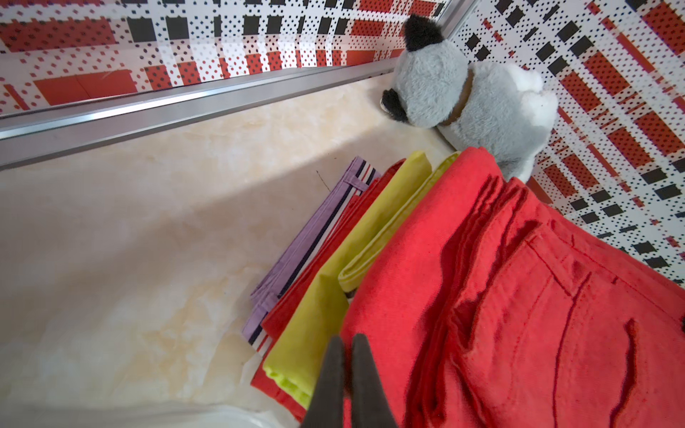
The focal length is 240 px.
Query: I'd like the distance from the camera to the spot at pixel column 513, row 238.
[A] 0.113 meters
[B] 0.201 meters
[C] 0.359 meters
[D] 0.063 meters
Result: [B] 0.201 meters
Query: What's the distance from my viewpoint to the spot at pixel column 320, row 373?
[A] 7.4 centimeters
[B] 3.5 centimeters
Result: [A] 7.4 centimeters
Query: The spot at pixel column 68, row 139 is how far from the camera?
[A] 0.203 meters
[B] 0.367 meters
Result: [A] 0.203 meters
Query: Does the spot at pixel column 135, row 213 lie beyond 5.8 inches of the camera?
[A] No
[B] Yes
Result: [B] Yes
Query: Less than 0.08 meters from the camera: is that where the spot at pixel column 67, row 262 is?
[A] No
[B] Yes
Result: [A] No
